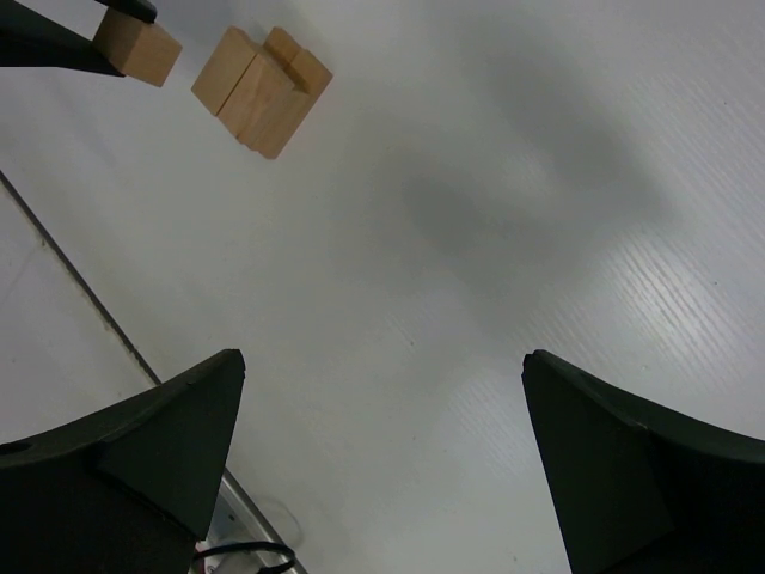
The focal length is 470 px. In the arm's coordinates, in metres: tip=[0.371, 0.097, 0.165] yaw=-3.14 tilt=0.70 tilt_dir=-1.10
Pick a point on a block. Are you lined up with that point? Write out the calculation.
Block: pixel (139, 48)
Going straight down, the gripper lands at: (481, 263)
Gap right in the picture: about -0.145 m
Gap up in the picture: about 0.116 m
Picture right, in the arm's axes = (cos(yaw), sin(yaw)) = (cos(-3.14), sin(-3.14)) = (-1.000, -0.002)
Picture up, in the arm's axes = (-sin(yaw), cos(yaw)) = (0.002, -1.000)
Move = gap right * picture right + gap up * picture up = -0.145 * (-1.000, -0.002) + 0.116 * (0.002, -1.000) = (0.145, -0.116) m
New position = tip + move = (0.371, 0.097) + (0.145, -0.116) = (0.516, -0.019) m
Distance to move = sqrt(0.145^2 + (-0.116)^2) = 0.186 m
Lined up (within 0.02 m)? 0.186 >= 0.02, so no
